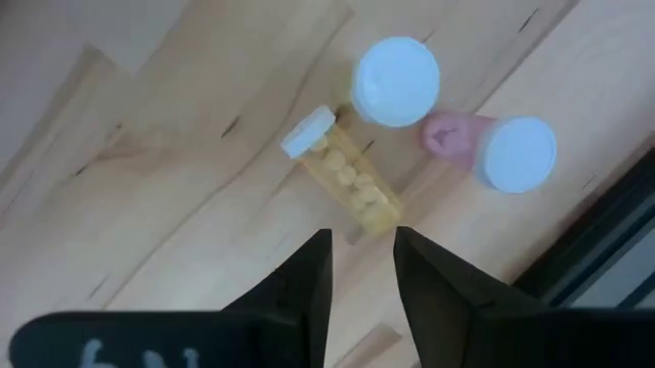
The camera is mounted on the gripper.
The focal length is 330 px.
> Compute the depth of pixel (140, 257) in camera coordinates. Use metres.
0.167 metres.
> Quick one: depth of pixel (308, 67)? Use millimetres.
154 millimetres.
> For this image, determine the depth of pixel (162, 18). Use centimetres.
The camera is 14.0 centimetres from pixel (162, 18).
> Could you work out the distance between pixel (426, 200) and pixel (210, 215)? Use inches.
approx 4.4 inches
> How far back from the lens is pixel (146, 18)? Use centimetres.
Approximately 13.9 centimetres.
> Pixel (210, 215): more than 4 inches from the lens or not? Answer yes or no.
yes
